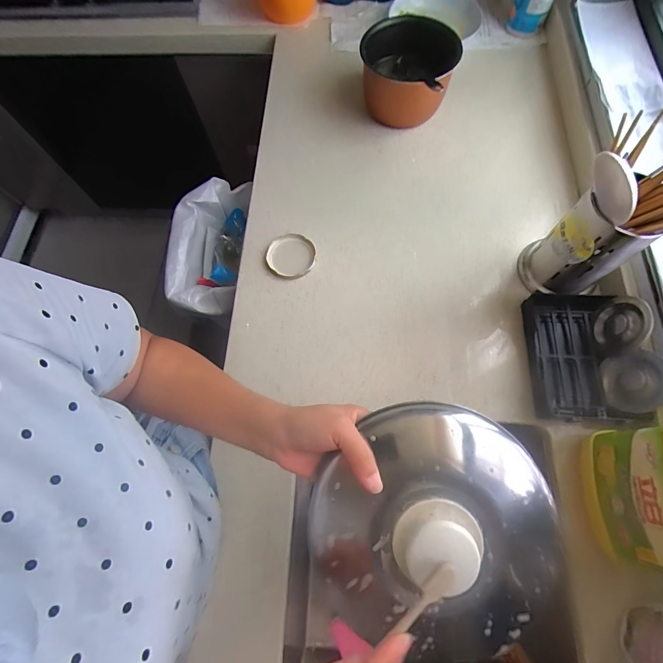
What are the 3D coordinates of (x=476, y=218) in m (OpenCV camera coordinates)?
(0.261, -0.204, 0.641)

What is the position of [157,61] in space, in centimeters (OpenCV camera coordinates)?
(-42.4, -66.0, 86.6)

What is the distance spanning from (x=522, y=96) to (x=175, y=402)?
37.15 inches

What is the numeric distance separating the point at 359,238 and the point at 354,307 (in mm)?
132

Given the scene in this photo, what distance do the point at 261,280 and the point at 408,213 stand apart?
0.29m

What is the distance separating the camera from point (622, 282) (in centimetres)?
52.0

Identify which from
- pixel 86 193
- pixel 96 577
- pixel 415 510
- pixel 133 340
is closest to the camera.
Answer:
pixel 96 577

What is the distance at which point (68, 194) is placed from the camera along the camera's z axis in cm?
140.1

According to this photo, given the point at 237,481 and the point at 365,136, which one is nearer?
the point at 237,481

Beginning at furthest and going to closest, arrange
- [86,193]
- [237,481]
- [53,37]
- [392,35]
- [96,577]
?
[86,193]
[53,37]
[392,35]
[237,481]
[96,577]

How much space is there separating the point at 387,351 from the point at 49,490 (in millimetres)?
431

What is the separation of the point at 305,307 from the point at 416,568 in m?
0.40

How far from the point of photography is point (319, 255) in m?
0.61

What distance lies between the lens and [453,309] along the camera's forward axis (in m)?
0.57

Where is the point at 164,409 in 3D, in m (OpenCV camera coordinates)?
(-0.160, 0.075, 0.342)

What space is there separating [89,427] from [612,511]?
53.1cm

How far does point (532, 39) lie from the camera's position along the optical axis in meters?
0.80

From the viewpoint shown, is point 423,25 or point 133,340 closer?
point 133,340

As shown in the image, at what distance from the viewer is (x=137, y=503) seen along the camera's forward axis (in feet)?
0.75

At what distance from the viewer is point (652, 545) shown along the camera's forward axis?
35.7 centimetres

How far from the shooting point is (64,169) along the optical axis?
1294mm

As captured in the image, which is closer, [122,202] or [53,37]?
[53,37]

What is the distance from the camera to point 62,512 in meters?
0.20
